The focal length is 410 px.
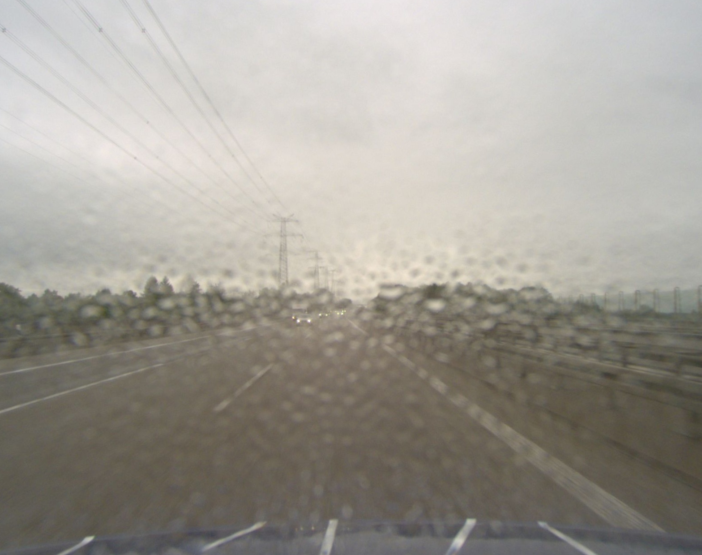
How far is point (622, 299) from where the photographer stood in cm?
3752

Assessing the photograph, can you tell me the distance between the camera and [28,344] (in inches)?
700

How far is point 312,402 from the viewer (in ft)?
24.0

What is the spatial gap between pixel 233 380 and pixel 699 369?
9.20m

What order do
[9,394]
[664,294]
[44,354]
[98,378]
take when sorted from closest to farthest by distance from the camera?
[9,394] → [98,378] → [44,354] → [664,294]

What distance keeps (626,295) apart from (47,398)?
42295mm

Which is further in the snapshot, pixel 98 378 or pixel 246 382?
pixel 98 378

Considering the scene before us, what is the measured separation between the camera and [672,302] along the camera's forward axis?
104 feet

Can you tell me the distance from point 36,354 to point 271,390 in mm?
15384

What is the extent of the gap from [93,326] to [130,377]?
1753 cm

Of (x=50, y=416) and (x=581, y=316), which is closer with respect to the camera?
(x=50, y=416)

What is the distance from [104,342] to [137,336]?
5.49m

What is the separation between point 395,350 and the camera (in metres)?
16.1

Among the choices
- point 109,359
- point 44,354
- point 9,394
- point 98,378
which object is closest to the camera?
point 9,394

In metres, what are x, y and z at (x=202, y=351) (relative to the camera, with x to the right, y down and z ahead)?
(-6.69, 3.31, 17.67)

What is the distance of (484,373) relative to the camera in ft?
31.6

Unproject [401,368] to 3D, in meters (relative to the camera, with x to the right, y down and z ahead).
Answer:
(1.35, 2.52, 11.02)

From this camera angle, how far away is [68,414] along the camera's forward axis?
21.8 feet

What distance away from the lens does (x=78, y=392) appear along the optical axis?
28.0 ft

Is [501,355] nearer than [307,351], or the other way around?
[501,355]

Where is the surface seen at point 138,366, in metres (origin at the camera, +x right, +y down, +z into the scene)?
(-6.95, 2.90, 12.72)

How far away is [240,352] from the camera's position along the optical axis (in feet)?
55.5

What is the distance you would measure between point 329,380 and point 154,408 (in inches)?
154
